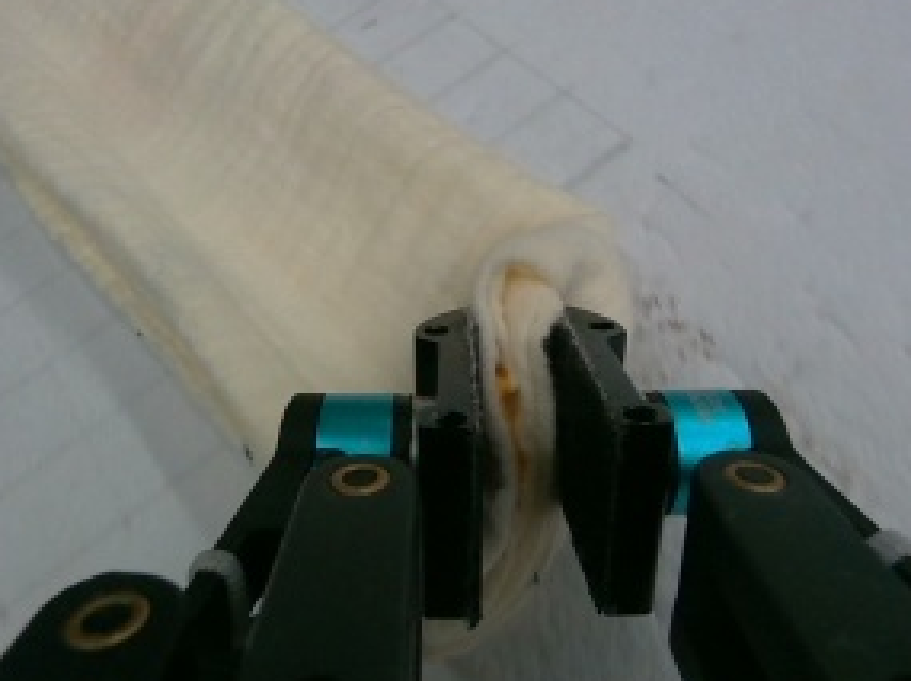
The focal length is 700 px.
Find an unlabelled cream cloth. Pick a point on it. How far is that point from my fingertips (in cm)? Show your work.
Where the fingertips would meet: pixel (495, 382), depth ≈ 11.2 cm
Unlabelled cream cloth: pixel (282, 215), depth ≈ 14.3 cm
Ahead = object depth − fingertip depth = 14.3 − 11.2 = 3.1 cm
Right of the fingertips ≈ -4.1 cm
Down from the fingertips ≈ -3.2 cm
Distance = √(ahead² + right² + down²) = √(3.1² + (-4.1)² + (-3.2)²) = 6.1 cm
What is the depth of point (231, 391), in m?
0.114
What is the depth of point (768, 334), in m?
0.117
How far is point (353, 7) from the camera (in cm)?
17.5
